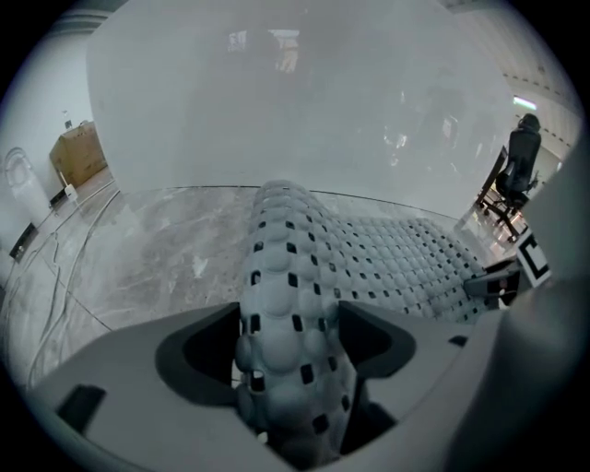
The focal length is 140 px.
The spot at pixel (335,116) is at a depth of 21 cm.
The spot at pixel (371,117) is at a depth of 20 cm.
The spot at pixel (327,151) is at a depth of 25 cm.
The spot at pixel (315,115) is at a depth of 21 cm.
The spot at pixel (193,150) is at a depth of 23 cm.
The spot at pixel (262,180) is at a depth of 29 cm.
